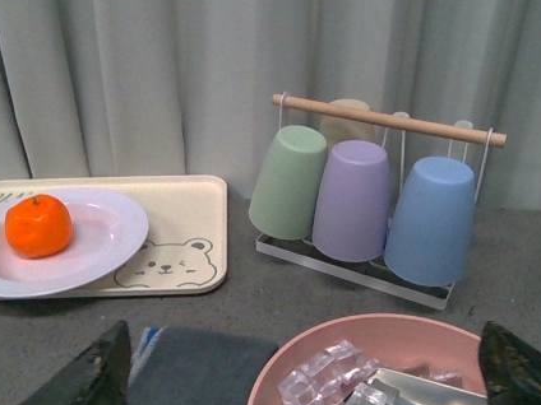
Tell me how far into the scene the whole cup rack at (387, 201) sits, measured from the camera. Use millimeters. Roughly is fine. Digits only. 506
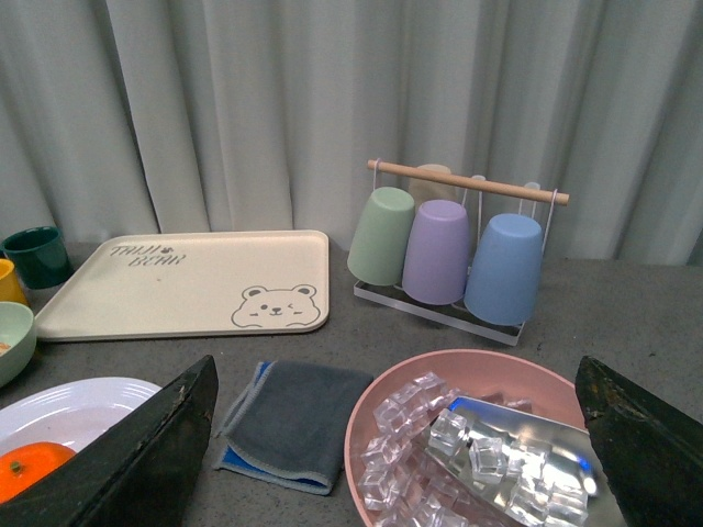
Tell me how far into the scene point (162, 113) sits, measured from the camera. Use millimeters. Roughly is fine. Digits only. 628
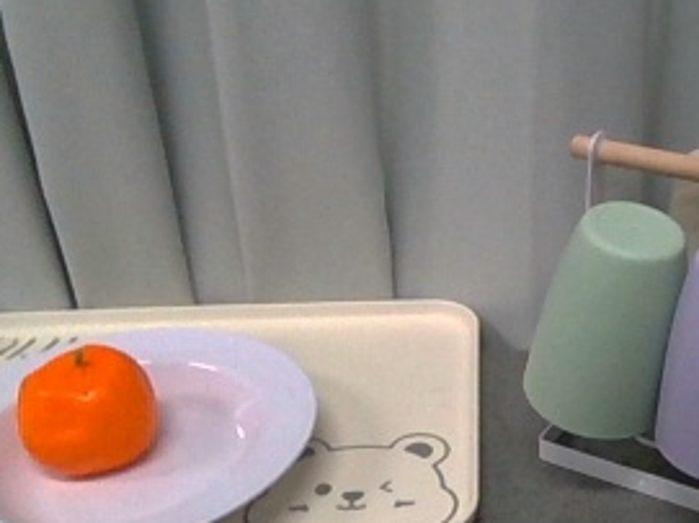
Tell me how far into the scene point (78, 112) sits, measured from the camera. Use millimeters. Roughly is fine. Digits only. 700
